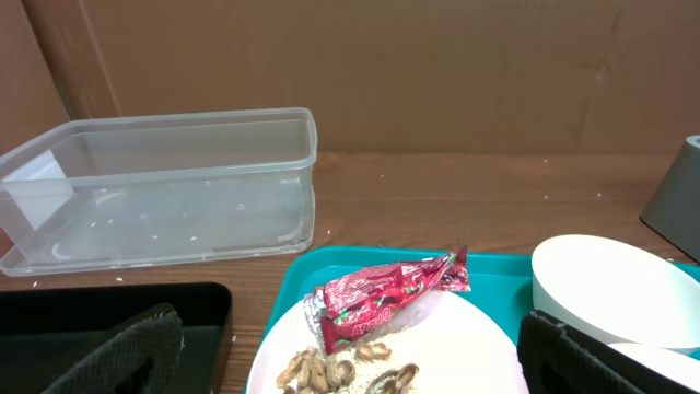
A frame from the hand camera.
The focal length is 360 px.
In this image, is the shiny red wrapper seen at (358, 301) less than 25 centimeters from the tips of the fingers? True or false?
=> True.
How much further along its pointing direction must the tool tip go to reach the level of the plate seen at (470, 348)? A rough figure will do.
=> 12 centimeters forward.
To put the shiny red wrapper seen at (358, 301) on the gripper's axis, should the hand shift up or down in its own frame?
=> Move down.
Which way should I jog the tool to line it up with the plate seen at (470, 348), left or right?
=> It's right for the plate seen at (470, 348).
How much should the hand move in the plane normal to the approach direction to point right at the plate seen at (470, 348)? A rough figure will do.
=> You'd move 9 centimeters right and 15 centimeters down.
